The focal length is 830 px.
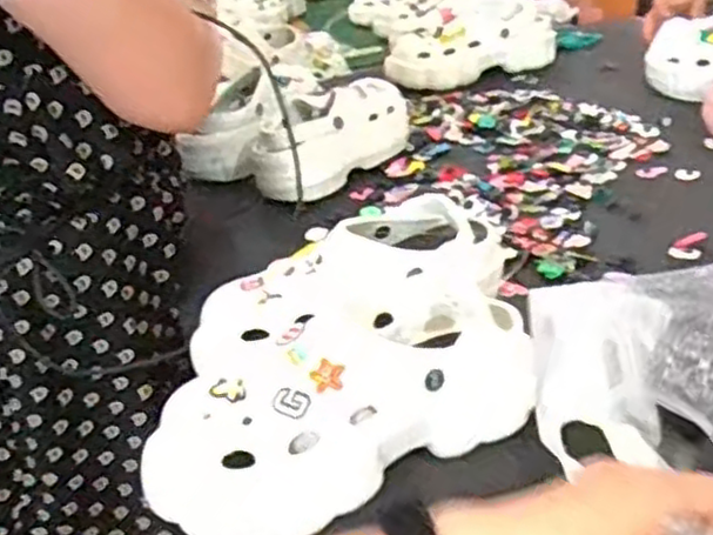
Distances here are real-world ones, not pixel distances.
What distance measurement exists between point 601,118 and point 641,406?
0.584 metres

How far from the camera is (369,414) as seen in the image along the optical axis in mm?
543

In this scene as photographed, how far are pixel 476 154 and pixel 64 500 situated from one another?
0.599 m

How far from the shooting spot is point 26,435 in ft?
2.622

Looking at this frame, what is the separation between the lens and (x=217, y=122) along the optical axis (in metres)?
1.036

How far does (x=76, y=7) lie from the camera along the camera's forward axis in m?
0.624

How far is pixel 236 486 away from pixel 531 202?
1.648ft

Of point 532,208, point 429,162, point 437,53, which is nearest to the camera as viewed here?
point 532,208

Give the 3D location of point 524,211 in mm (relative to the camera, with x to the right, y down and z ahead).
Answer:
(181, -61, 882)

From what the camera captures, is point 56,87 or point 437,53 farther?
point 437,53

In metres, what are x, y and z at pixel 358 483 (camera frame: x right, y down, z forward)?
(0.002, 0.137, 0.540)

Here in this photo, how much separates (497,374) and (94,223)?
0.399 m

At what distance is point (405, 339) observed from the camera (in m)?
0.576

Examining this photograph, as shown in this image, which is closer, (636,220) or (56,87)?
(56,87)

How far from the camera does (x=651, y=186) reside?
2.997 ft

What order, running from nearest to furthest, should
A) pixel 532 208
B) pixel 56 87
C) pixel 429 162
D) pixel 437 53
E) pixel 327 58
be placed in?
pixel 56 87, pixel 532 208, pixel 429 162, pixel 437 53, pixel 327 58

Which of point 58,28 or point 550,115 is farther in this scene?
point 550,115

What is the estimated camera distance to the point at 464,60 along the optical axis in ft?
4.122

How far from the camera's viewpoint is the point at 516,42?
1.255 meters

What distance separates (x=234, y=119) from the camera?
103.9 centimetres

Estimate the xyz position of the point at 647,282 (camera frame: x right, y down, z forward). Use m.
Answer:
(0.203, 0.011, 0.570)

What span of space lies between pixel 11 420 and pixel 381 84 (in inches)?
23.07

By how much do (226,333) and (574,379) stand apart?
0.869ft
